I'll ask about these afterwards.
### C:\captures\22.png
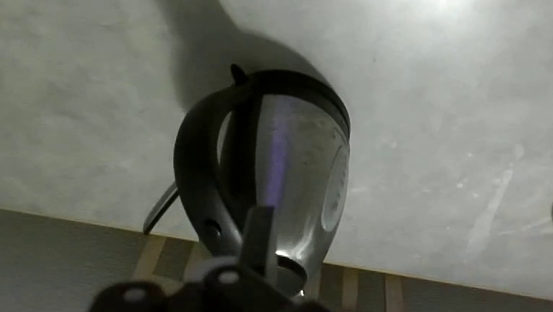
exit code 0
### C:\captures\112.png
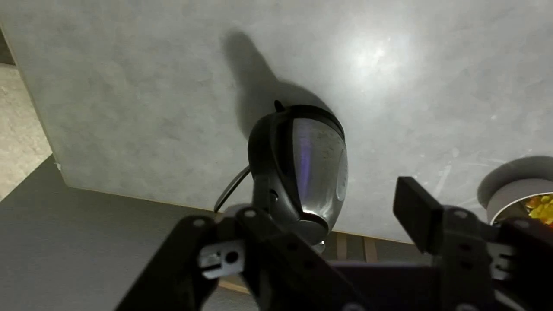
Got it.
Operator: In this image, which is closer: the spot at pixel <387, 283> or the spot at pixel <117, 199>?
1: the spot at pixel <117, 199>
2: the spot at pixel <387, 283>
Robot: 2
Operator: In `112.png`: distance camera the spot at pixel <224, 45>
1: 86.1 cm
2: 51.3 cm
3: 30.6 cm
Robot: 2
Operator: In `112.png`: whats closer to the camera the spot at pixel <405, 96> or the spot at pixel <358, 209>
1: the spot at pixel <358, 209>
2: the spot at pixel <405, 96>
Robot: 2
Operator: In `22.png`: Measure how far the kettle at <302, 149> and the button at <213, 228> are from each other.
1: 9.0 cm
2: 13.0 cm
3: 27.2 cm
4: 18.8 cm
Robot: 2
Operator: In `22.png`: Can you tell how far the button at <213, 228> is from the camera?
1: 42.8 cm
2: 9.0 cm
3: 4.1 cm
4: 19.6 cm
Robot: 1
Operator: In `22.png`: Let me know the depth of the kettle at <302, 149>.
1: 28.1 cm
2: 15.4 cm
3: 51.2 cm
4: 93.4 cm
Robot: 3
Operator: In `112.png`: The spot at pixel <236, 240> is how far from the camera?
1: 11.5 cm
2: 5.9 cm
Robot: 1
